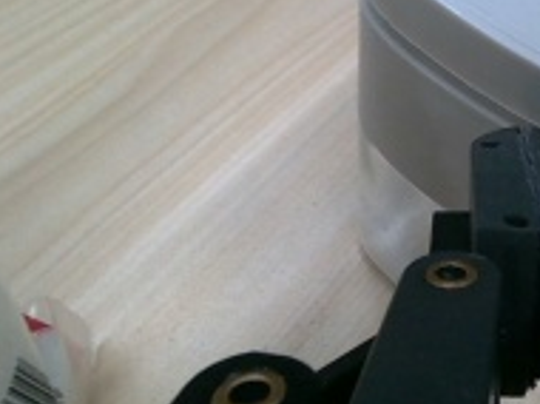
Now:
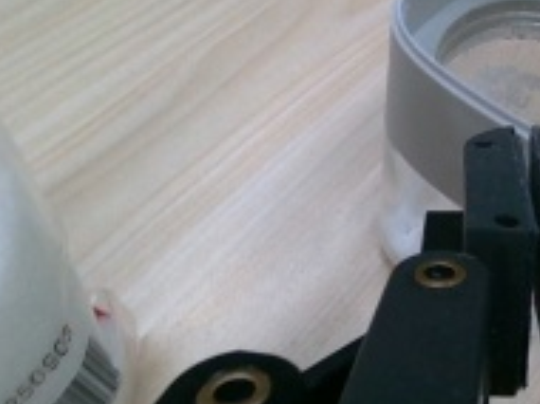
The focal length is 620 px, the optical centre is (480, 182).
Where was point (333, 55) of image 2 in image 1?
[309, 35]
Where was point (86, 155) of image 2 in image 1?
[38, 146]
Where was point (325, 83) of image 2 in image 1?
[300, 66]
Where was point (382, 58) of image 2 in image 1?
[361, 38]
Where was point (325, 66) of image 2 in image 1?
[300, 47]
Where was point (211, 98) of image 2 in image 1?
[176, 82]
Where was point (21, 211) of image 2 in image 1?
out of view
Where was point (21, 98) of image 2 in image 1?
out of view
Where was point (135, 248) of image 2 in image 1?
[91, 248]
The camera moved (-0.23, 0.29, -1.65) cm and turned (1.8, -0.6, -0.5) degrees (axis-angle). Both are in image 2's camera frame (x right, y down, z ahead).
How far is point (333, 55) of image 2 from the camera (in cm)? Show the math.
In image 1: (309, 35)
Lens distortion: small
With the camera's turn undone = (309, 35) rotated by (-1.8, 0.6, 0.5) degrees = (318, 54)
Shift in x = 318 − 333 = -15 px
Pixels from centre = 318 − 480 = -162 px
Depth = (focal length × move right − pixels from centre × move ahead) ÷ shift = (620 × (-0.23) − (-162) × (-1.65)) ÷ (-15) = (-142.6 − 267.3) ÷ (-15) = -409.9 ÷ (-15) = 27.3 cm
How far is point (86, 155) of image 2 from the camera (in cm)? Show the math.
In image 1: (38, 146)
Lens distortion: small
With the camera's turn undone = (38, 146) rotated by (-1.8, 0.6, 0.5) degrees = (49, 162)
Shift in x = 49 − 86 = -37 px
Pixels from centre = 49 − 480 = -431 px
Depth = (focal length × move right − pixels from centre × move ahead) ÷ shift = (620 × (-0.23) − (-431) × (-1.65)) ÷ (-37) = (-142.6 − 711.15) ÷ (-37) = -853.75 ÷ (-37) = 23.1 cm
